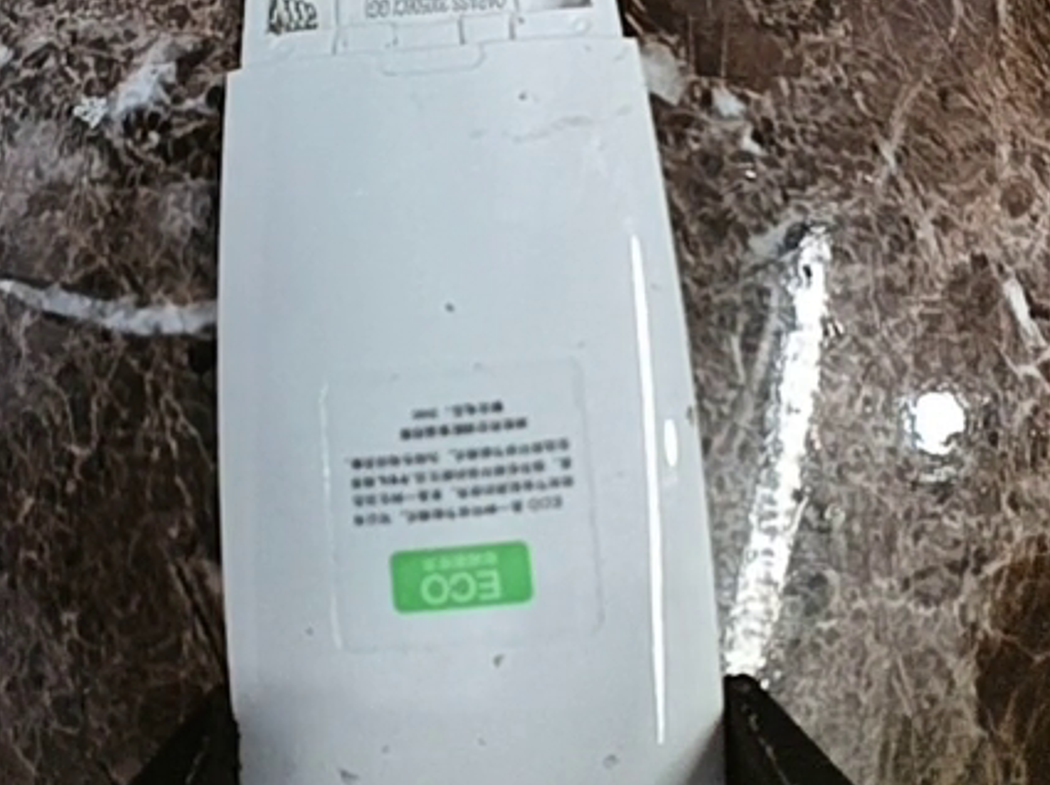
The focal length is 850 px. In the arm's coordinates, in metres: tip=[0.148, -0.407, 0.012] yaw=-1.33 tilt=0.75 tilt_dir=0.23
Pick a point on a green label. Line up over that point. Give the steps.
Green label: at (468, 576)
Going straight down, the gripper lands at: (486, 725)
Error right in the image ≈ -0.003 m
Error up in the image ≈ 0.019 m
Image right, in the arm's axes = (cos(yaw), sin(yaw)) = (cos(-1.33), sin(-1.33)) = (0.238, -0.971)
Image up, in the arm's axes = (-sin(yaw), cos(yaw)) = (0.971, 0.238)
Move = error right × image right + error up × image up = -0.003 × (0.238, -0.971) + 0.019 × (0.971, 0.238) = (0.018, 0.007) m
Goal = tip + move = (0.148, -0.407) + (0.018, 0.007) = (0.166, -0.400) m
Distance to move = √(0.018² + 0.007²) = 0.019 m
Lined up before moving (within 0.02 m)? 0.019 < 0.02, so yes
